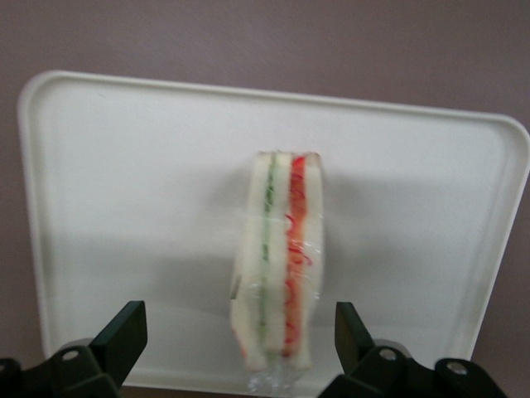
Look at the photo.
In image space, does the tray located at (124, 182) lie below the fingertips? no
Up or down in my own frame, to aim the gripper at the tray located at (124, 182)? up
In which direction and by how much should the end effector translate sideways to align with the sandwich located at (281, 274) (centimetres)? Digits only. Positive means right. 2.0
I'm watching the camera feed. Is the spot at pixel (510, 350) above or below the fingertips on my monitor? below
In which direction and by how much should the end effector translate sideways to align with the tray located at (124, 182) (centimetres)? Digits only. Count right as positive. -10.0
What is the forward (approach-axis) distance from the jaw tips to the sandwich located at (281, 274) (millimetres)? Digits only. 25
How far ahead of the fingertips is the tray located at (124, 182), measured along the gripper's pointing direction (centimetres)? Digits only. 10.0
